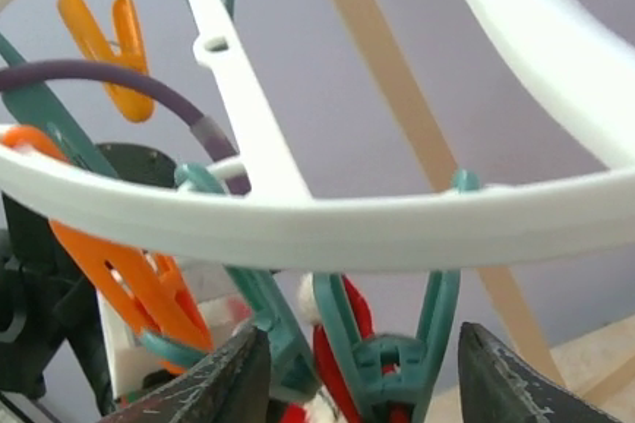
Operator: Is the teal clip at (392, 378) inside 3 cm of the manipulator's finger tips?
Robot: Yes.
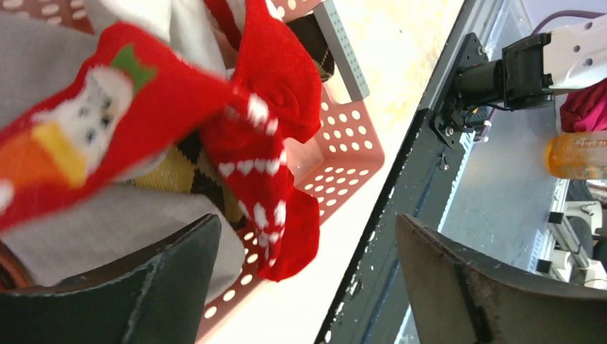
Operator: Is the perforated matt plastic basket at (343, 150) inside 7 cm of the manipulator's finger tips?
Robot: No.
